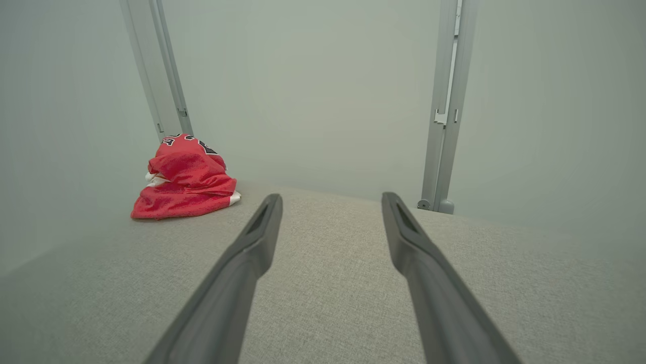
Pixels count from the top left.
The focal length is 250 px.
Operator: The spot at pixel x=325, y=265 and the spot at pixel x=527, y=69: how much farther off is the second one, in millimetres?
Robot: 125 mm
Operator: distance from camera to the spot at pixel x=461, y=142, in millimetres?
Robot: 531 mm
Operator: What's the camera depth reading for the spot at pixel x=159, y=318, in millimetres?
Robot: 260 mm
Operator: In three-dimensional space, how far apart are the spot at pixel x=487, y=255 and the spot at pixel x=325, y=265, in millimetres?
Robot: 207 mm
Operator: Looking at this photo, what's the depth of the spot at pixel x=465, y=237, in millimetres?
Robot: 353 mm
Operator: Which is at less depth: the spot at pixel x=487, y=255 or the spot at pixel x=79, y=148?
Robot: The spot at pixel x=487, y=255
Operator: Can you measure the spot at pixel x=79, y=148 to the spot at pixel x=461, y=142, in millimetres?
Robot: 990 mm
